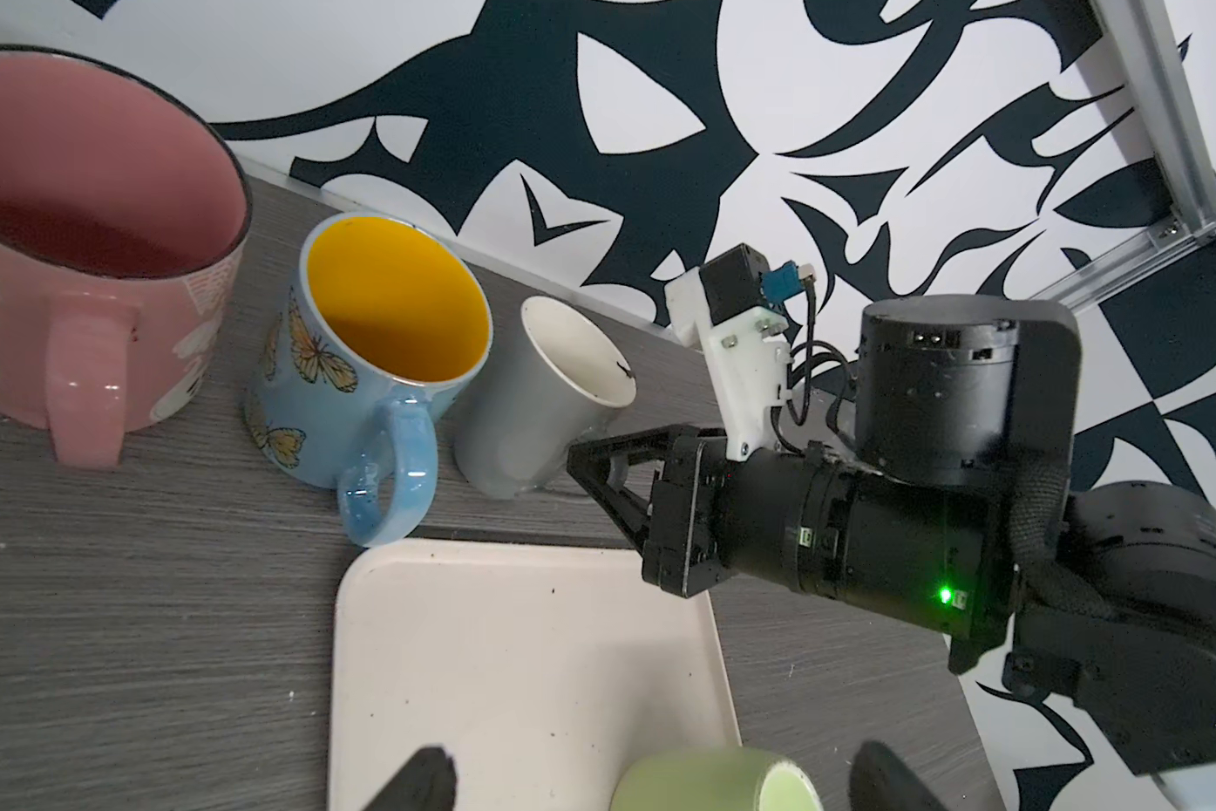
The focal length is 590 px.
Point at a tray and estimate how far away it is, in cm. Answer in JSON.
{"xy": [523, 657], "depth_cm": 34.9}
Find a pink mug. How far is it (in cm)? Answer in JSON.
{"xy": [81, 202], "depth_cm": 23.2}
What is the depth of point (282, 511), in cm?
29.5
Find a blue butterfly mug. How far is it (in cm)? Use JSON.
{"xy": [395, 297], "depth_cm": 29.2}
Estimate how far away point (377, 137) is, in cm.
39.5
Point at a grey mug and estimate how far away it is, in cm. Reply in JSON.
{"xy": [552, 388], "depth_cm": 30.6}
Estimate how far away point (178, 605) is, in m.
0.252
